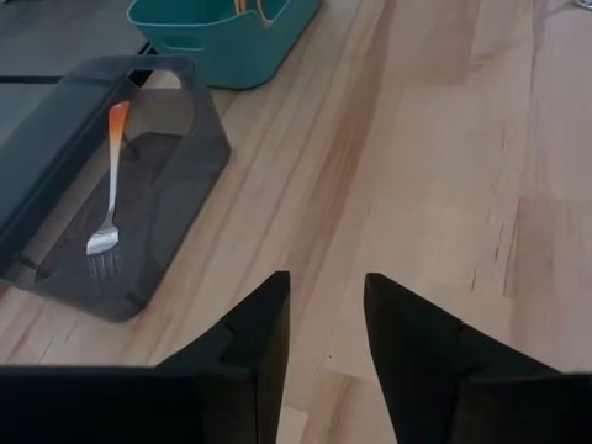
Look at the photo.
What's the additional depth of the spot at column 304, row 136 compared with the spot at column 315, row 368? 4.3 inches
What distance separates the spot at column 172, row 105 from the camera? 13.9 inches
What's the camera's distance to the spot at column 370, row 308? 3.8 inches
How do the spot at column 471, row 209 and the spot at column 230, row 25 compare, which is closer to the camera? The spot at column 471, row 209
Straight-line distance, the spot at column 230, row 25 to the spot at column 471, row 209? 9.5 inches
